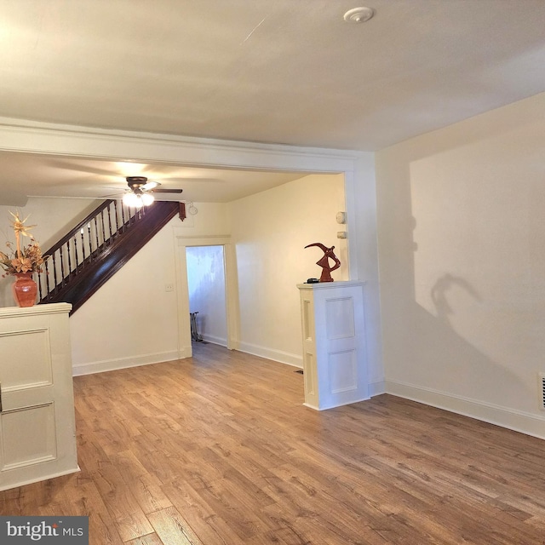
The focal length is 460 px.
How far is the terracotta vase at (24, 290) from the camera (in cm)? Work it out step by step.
Edges: (25, 273), (25, 307)
Actual size ≈ 25.4 cm
Size in pixels = 307 − 273 = 34 px
Distance = focal length × actual size / size in pixels = 460 × 25.4 / 34 = 343.6 cm
